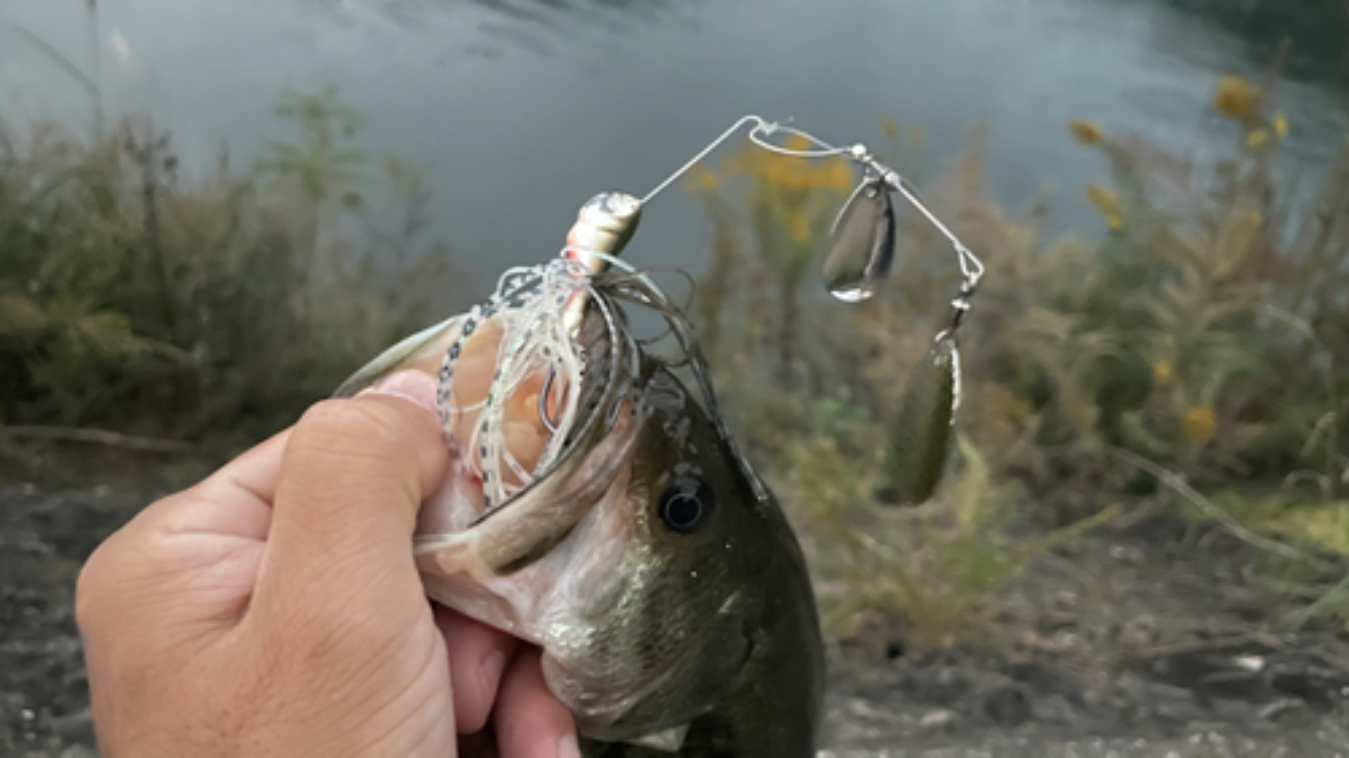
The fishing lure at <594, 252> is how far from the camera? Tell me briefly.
The fishing lure at <594, 252> sits 16.9 cm from the camera.
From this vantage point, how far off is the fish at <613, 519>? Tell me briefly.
The fish at <613, 519> sits 16.5 cm from the camera.
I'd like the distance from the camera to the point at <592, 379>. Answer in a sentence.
The estimated depth of the point at <592, 379> from the camera is 16.3 cm.
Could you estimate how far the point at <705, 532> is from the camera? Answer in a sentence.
The photo places the point at <705, 532> at a depth of 17.5 cm.
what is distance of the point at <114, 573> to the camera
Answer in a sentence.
Relative to the camera, the point at <114, 573> sits at a depth of 16.1 cm.
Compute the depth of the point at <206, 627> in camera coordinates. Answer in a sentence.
Measured from the camera, the point at <206, 627> is 15.4 cm away.
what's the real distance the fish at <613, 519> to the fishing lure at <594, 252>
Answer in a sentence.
Measured in 3D, the distance from the fish at <613, 519> to the fishing lure at <594, 252> is 5.0 cm.
